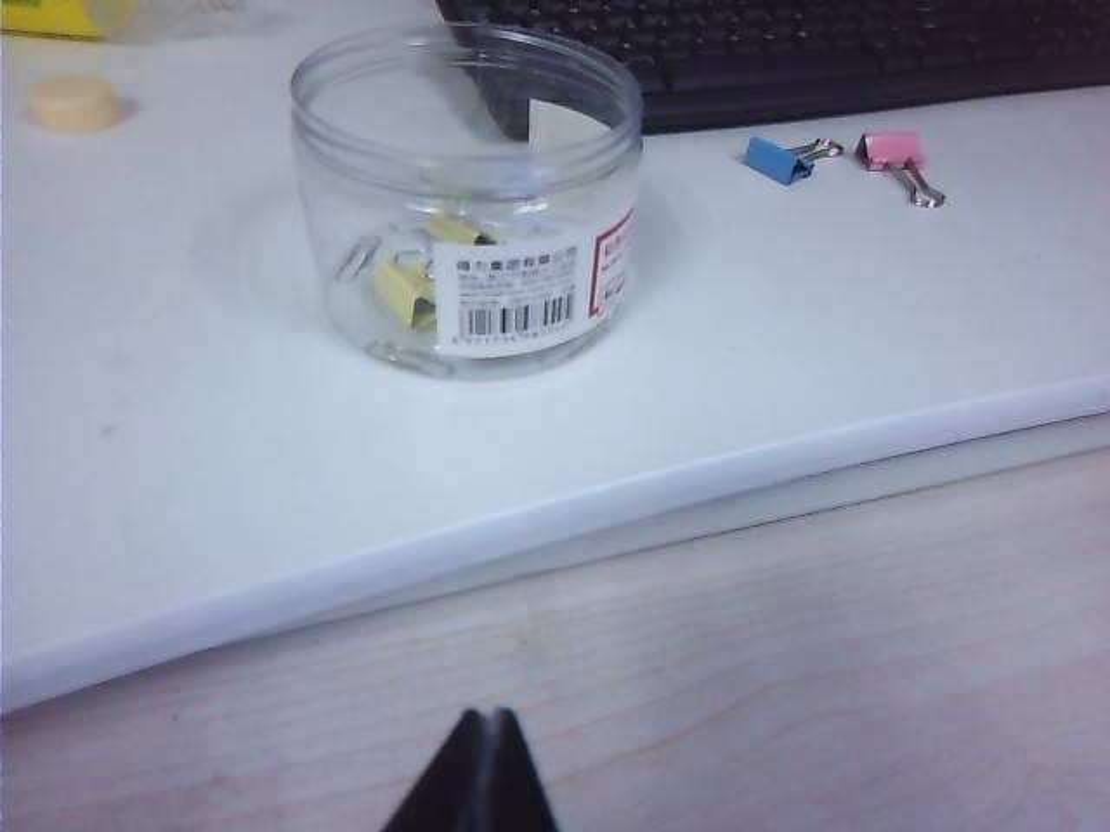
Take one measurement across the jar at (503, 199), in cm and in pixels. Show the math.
Physical size: about 9.4 cm
Edge pixels: (300, 199), (635, 199)
Apparent size = 635 - 300 = 335 px
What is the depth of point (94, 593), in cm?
17.5
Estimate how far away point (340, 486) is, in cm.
20.2
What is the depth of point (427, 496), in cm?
20.1
